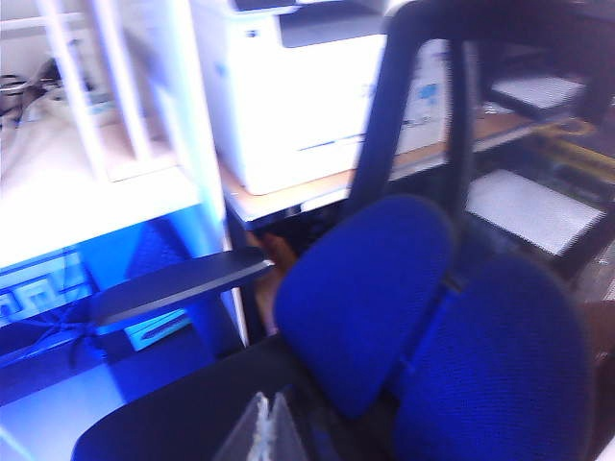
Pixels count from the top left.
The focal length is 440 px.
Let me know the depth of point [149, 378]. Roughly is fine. 85 cm
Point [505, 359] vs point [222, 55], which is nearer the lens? Point [505, 359]
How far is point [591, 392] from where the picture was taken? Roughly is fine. 34 cm
